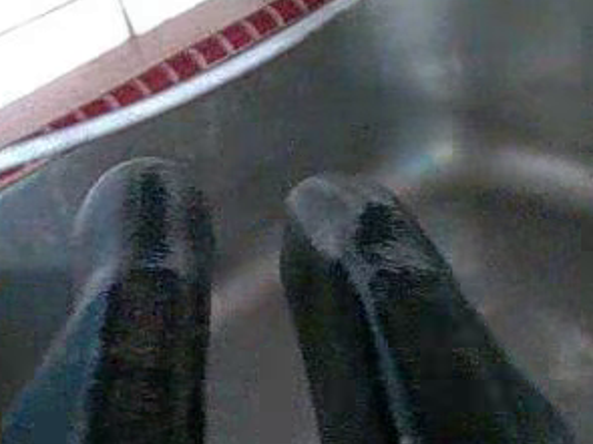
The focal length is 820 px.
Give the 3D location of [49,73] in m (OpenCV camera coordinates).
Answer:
(-0.145, -0.087, 0.463)

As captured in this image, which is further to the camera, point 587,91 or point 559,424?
point 587,91

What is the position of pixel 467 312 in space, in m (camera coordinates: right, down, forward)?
(0.015, 0.008, 0.073)

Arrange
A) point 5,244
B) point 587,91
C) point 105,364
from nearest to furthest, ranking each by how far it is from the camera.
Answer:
point 105,364 < point 5,244 < point 587,91

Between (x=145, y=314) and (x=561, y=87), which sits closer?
(x=145, y=314)

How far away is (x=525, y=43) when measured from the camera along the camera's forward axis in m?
0.475

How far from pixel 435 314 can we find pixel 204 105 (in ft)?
1.203

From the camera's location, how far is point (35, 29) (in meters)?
0.451

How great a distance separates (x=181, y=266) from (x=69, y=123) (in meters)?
0.347

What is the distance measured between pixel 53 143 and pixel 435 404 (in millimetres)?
350

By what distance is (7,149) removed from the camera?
15.01 inches

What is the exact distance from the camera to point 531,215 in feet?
1.611

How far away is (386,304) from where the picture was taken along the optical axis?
7.2 centimetres

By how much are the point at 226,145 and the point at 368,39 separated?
4.36 inches

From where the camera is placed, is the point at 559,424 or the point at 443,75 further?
the point at 443,75

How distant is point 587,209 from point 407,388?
0.440 meters

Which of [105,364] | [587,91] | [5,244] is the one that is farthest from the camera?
[587,91]

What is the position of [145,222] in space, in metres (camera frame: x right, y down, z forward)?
(-0.016, 0.000, 0.085)

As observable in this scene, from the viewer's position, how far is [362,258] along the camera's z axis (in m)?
0.079

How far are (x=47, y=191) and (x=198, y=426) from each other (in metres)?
0.342

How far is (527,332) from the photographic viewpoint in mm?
428

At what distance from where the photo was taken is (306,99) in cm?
46.6

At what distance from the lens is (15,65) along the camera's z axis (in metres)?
0.448
